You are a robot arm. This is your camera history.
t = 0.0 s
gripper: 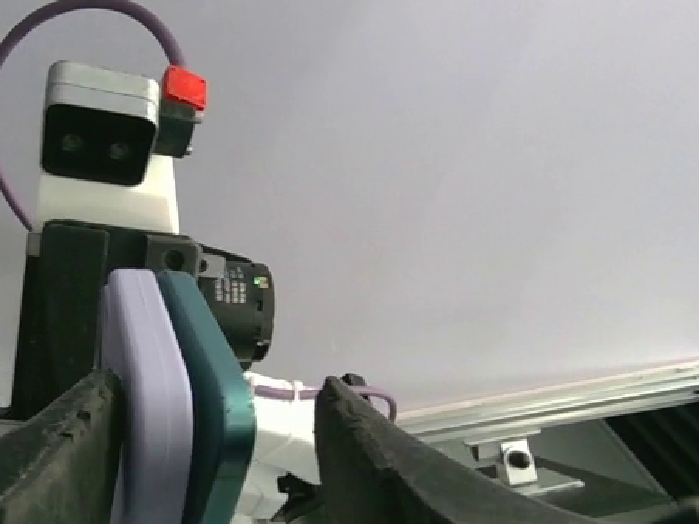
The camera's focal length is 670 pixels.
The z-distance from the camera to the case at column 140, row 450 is 12.2 centimetres.
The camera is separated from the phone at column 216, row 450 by 12.5 centimetres.
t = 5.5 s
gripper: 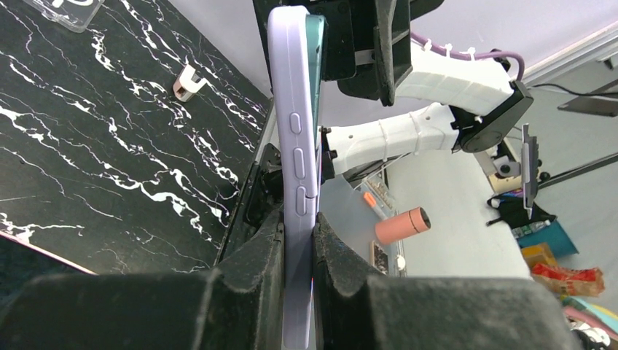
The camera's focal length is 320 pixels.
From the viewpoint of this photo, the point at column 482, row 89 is 39.1 centimetres away.
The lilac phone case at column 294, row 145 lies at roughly 10.7 centimetres from the camera.
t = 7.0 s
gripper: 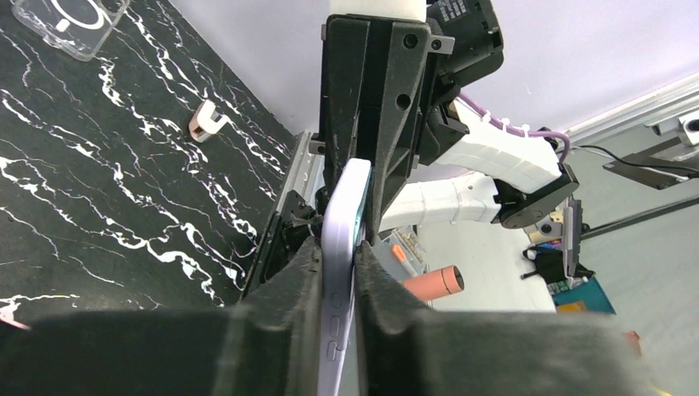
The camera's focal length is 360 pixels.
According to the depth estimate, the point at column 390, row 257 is 88.3 centimetres from the camera.
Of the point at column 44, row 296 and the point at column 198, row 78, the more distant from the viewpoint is the point at column 198, row 78.
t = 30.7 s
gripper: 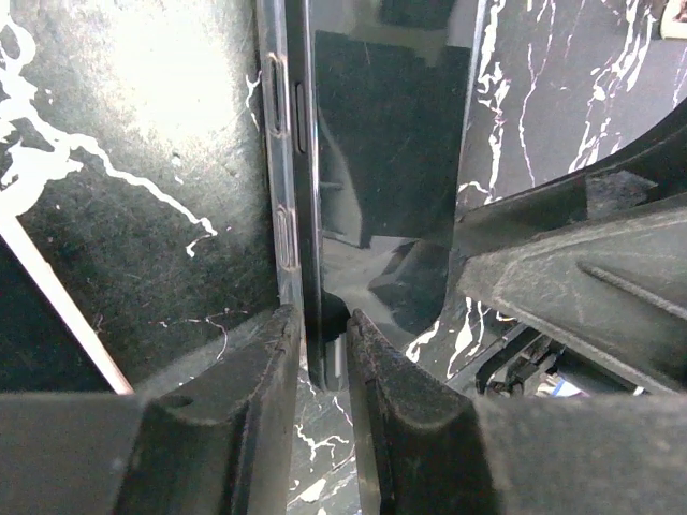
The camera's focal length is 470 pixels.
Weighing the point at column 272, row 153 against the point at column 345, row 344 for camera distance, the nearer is the point at column 272, row 153.
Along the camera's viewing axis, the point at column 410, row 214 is 15.8 centimetres out.
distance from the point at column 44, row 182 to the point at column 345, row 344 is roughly 9.8 centimetres
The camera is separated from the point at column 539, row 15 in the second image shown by 59.5 centimetres.
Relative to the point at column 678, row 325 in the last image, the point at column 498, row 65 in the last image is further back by 4.1 centimetres.
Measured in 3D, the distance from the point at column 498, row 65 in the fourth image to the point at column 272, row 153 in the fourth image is 10.3 centimetres.
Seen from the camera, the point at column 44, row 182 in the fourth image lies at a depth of 9.9 centimetres.
